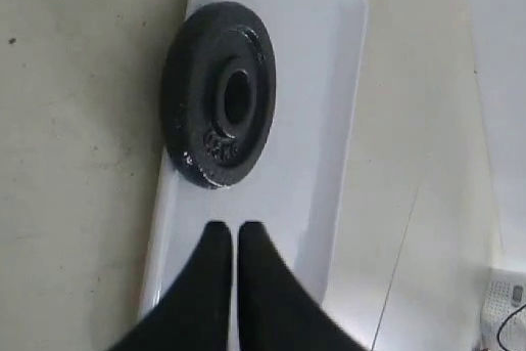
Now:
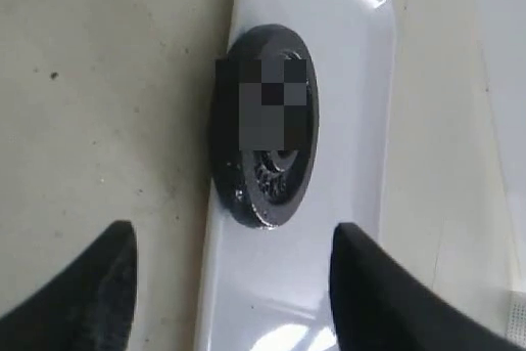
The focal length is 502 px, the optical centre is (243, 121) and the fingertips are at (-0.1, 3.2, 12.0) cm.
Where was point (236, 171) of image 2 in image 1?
[183, 134]
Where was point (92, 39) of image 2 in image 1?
[49, 9]
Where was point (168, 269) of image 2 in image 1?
[120, 219]
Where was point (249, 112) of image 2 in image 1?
[196, 82]
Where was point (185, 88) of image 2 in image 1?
[141, 57]
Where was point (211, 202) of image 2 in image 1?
[163, 162]
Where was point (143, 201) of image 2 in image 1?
[98, 157]
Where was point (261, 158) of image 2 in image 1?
[211, 124]
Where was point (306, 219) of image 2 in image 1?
[262, 183]
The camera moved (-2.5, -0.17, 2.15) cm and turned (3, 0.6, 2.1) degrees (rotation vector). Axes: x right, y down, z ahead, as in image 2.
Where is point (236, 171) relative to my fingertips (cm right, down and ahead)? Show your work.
Match in image 1: (183, 134)
Lens distortion: small
Without the rotation = (183, 134) rotated by (-3, -0.6, -2.1) degrees = (178, 163)
Parallax in x = 178 - 236 = -58 px
Pixels from centre = 178 - 243 = -65 px
Depth = (focal length · move right - pixels from centre · move ahead) / parallax = (502 · (-2.5) - (-65) · 2.15) / (-58) = (-1255 - (-139.75)) / (-58) = -1115.25 / (-58) = 19.2 cm
Right of the camera = (x - centre x) · depth / focal length = (236 - 243) · 19.2 / 502 = -0.3 cm
Down from the camera = (y - centre y) · depth / focal length = (171 - 121) · 19.2 / 502 = 1.9 cm
From the fingertips = (right, down, depth) - fingertips = (-0.3, 1.9, 19.2) - (-0.1, 3.2, 12.0) = (-0.2, -1.3, 7.2) cm
Between the fingers? no
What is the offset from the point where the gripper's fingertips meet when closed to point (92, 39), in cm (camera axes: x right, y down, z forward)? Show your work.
Match in image 1: (49, 9)
Lens distortion: small
Without the rotation = (49, 9) rotated by (-3, -0.6, -2.1) degrees = (41, 43)
Parallax in x = 41 - 92 = -51 px
Pixels from centre = 41 - 243 = -202 px
Depth = (focal length · move right - pixels from centre · move ahead) / parallax = (502 · (-2.5) - (-202) · 2.15) / (-51) = (-1255 - (-434.3)) / (-51) = -820.7 / (-51) = 16.1 cm
Right of the camera = (x - centre x) · depth / focal length = (92 - 243) · 16.1 / 502 = -4.8 cm
Down from the camera = (y - centre y) · depth / focal length = (39 - 121) · 16.1 / 502 = -2.6 cm
From the fingertips = (right, down, depth) - fingertips = (-4.8, -2.6, 16.1) - (-0.1, 3.2, 12.0) = (-4.7, -5.8, 4.1) cm
Between the fingers? no
